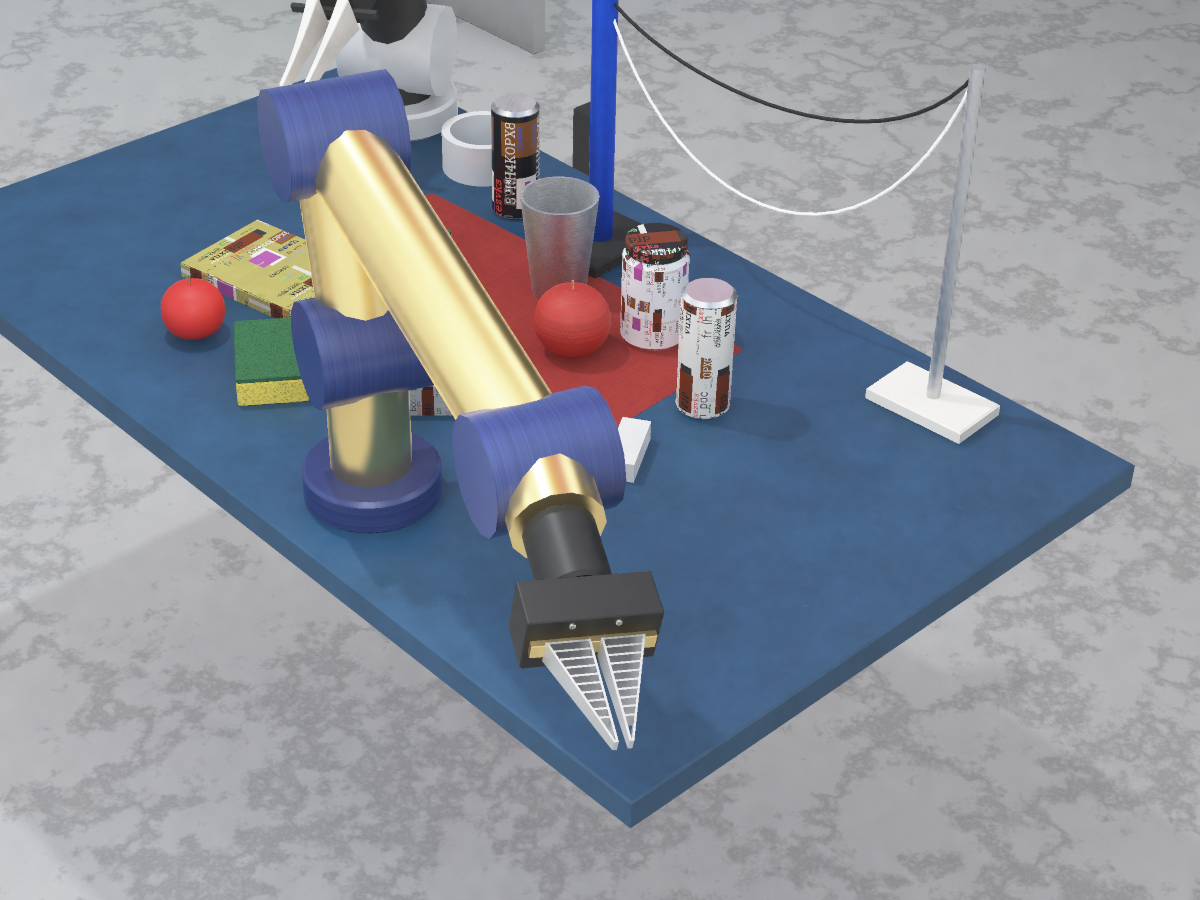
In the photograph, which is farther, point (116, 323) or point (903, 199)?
point (903, 199)

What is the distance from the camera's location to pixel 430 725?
8.880 feet

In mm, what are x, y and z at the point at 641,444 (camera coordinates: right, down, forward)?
(39, -5, 1951)

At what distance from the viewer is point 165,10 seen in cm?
448.9

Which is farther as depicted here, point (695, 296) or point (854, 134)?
point (854, 134)

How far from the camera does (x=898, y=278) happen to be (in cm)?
364.2

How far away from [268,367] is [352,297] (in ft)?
0.92

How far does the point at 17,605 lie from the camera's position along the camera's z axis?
288.5 centimetres

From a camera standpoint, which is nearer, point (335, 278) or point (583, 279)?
point (335, 278)

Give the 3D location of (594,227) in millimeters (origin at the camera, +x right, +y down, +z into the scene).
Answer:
(-6, -230, 2156)

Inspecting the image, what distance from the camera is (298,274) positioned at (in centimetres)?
219.3

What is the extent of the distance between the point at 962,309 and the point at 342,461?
6.301 ft

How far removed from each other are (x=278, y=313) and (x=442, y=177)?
34.7 cm

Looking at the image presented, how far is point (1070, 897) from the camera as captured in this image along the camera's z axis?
2.49m

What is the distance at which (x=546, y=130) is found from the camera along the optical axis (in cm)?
407.0

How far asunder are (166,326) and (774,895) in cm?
99.5

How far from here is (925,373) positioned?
6.783 feet
